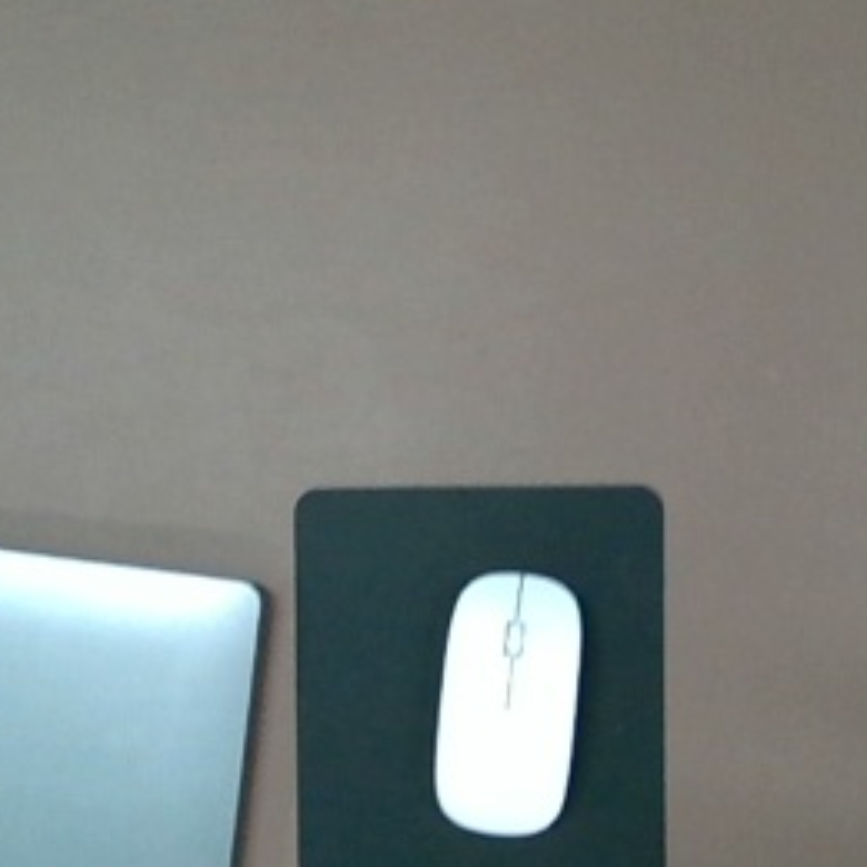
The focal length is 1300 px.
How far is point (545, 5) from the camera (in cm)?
57.4
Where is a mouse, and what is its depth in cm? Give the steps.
Pixel: (511, 665)
Opposite edges: (497, 836), (519, 570)
Size in pixels = √((519 - 497)² + (836 - 570)²) = 267 px
Physical size ≈ 11.5 cm
Depth = focal length × physical size / size in pixels = 1300 × 11.5 / 267 = 56.0 cm
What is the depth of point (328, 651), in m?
0.575
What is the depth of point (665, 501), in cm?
57.2
